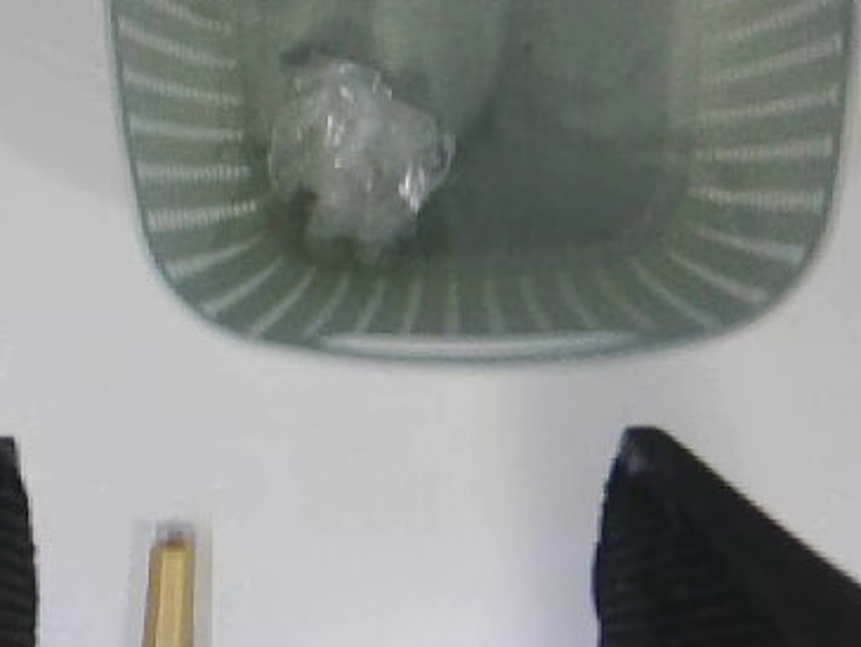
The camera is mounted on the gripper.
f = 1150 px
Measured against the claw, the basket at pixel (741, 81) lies right.
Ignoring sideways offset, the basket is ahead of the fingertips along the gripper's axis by 7.2 in.
